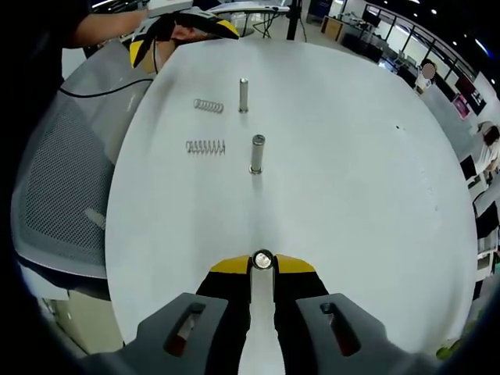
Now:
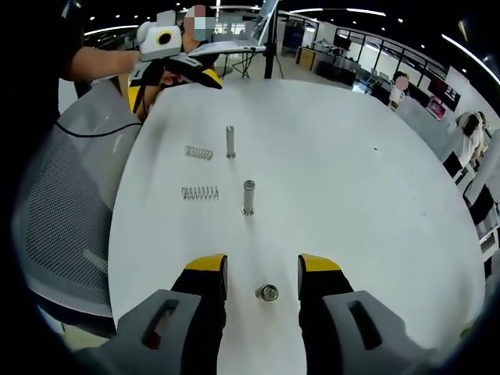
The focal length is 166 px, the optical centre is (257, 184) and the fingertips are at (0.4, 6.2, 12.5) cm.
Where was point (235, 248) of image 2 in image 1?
[238, 209]
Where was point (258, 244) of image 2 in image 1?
[264, 208]
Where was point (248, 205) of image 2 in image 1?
[256, 162]
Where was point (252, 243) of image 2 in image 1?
[257, 205]
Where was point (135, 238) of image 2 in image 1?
[134, 195]
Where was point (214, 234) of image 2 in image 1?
[216, 193]
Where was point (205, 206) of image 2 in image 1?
[209, 161]
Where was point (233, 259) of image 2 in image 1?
[234, 222]
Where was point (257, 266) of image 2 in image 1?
[259, 229]
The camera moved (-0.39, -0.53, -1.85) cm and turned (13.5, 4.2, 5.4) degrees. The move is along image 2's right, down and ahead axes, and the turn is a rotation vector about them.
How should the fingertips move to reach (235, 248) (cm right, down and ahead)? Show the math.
Match in image 1: (238, 209)
Lens distortion: small
Corrected for the turn = (238, 209) rotated by (-13.5, -4.2, -5.4) degrees = (228, 254)
Shift in x = 228 - 235 = -7 px, too small to triangulate
Depth ~ 18.5 cm
Right of the camera ~ -2.6 cm
Down from the camera ~ 7.6 cm
Offset = (right, down, depth) - fingertips = (-2.6, 7.6, 18.5) - (0.4, 6.2, 12.5) = (-3.0, 1.4, 6.0) cm
Between the fingers? no
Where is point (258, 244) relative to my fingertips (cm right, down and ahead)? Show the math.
Match in image 1: (264, 208)
Lens distortion: small
Corrected for the turn = (264, 208) rotated by (-13.5, -4.2, -5.4) degrees = (256, 250)
Shift in y = 250 - 244 = 6 px, too small to triangulate
Depth ~ 19.1 cm
Right of the camera ~ 0.2 cm
Down from the camera ~ 7.3 cm
Offset = (right, down, depth) - fingertips = (0.2, 7.3, 19.1) - (0.4, 6.2, 12.5) = (-0.2, 1.1, 6.6) cm
Between the fingers? no
